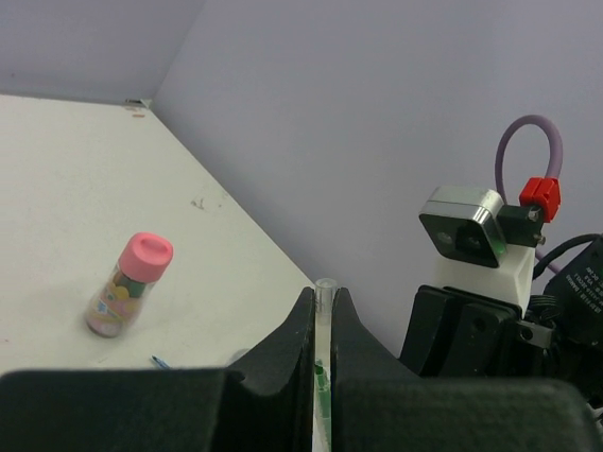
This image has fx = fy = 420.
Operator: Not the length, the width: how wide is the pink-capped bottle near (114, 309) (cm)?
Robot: About 3.9 centimetres.
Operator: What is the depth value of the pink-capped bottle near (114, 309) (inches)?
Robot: 16.3 inches or so.
